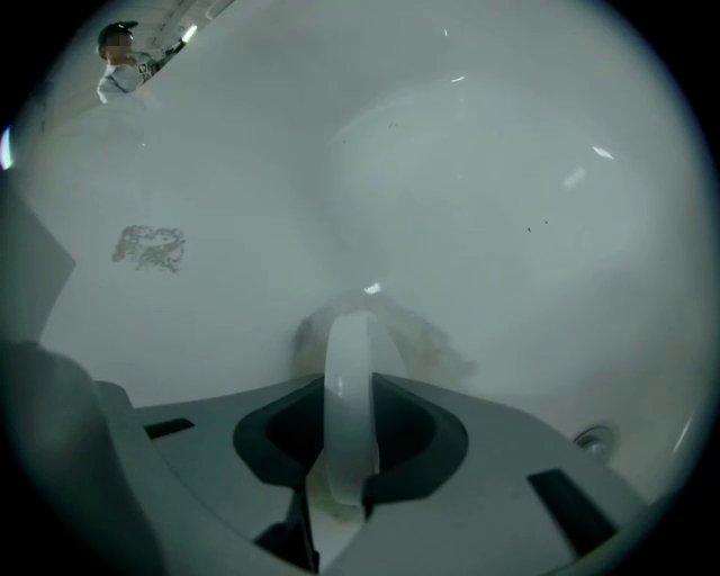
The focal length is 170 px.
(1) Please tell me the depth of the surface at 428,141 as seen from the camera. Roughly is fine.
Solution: around 24 cm
